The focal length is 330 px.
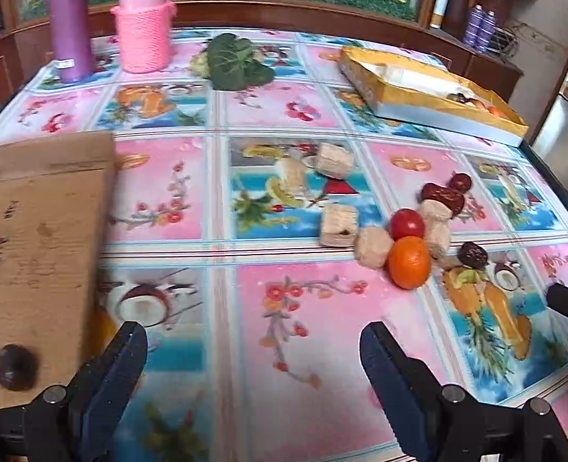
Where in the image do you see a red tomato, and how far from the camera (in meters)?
(407, 224), 0.229 meters

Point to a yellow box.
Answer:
(428, 95)

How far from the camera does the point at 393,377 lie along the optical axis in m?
0.085

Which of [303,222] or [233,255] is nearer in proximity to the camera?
[233,255]

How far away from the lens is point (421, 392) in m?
0.073

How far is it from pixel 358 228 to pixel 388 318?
78 millimetres

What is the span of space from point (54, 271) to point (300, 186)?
0.202 metres

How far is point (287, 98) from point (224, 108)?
0.084 metres

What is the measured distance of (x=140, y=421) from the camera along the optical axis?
137 millimetres

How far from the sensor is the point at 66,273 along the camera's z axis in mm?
181

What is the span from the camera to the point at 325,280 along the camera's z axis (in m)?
0.215

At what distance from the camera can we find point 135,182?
0.825 feet

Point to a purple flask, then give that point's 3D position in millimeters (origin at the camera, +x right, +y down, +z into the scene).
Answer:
(69,12), at (-285, -306, 306)

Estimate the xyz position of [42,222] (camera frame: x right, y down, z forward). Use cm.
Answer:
(-18.5, -0.7, 20.4)

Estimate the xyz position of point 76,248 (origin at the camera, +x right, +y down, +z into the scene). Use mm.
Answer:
(-143, 12, 195)

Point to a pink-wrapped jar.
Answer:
[143, 22]

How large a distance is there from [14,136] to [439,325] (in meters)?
0.466

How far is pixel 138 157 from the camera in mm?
273

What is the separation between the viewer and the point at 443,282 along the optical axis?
229mm

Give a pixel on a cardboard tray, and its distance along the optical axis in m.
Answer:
(36,218), 0.205 m

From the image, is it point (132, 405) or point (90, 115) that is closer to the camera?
point (132, 405)

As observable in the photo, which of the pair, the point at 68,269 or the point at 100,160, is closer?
the point at 68,269

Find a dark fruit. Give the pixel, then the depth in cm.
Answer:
[14,366], 11.8 cm
